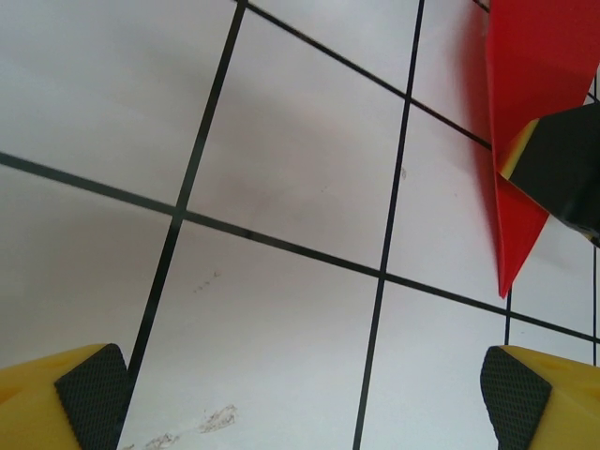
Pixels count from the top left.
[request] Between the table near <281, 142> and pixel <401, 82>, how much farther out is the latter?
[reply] 41 mm
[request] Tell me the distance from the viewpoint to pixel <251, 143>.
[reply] 157 mm
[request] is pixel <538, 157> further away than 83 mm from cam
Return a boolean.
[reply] true
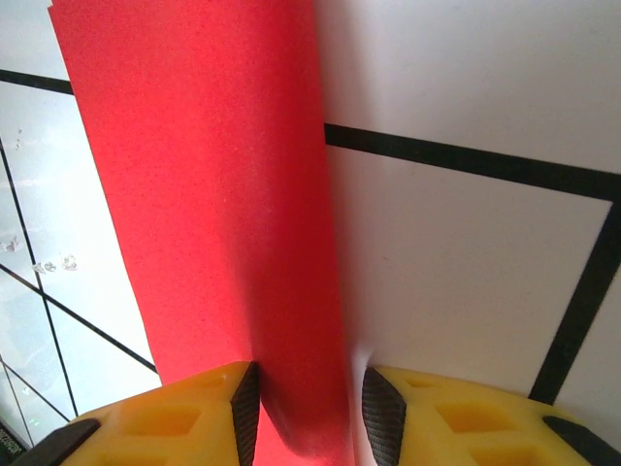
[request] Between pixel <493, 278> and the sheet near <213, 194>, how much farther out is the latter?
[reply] 23 mm
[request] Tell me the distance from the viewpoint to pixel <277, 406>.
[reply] 96 mm
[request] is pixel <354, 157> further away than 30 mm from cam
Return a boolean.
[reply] true
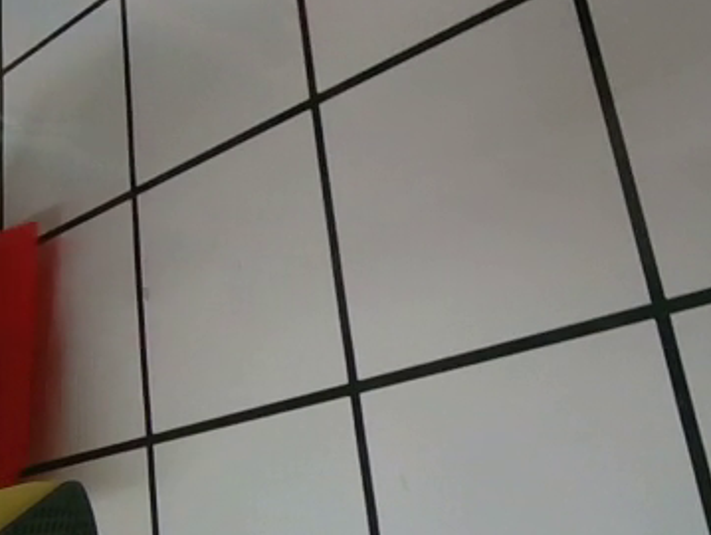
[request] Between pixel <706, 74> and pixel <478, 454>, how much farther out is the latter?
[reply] 29 mm
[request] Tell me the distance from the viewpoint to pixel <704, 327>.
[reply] 184 mm
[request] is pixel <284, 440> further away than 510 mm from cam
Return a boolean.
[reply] false
